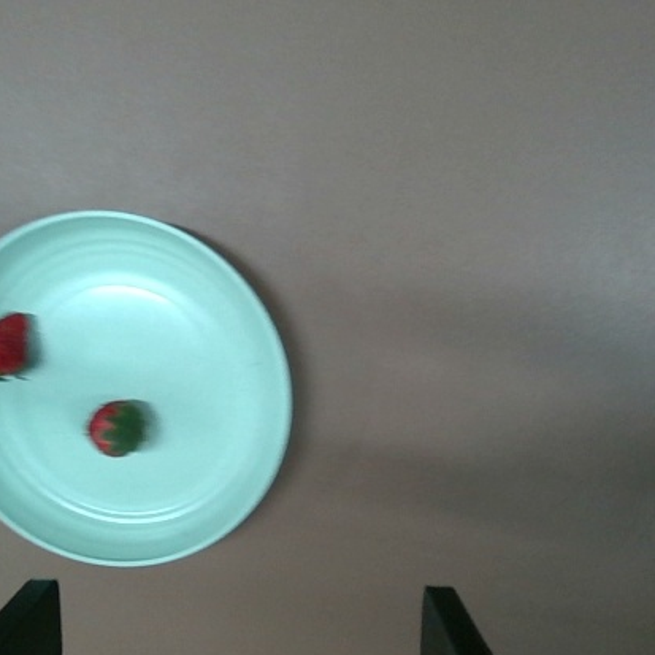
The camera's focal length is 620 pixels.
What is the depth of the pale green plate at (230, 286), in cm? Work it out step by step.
Physical size ≈ 19.9 cm
Opposite edges: (111, 211), (111, 565)
Size in pixels = 565 − 211 = 354 px
Depth = focal length × physical size ÷ size in pixels = 620 × 19.9 ÷ 354 = 34.9 cm
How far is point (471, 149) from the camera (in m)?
0.313
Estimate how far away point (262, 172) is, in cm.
32.5
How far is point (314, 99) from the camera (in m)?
0.314
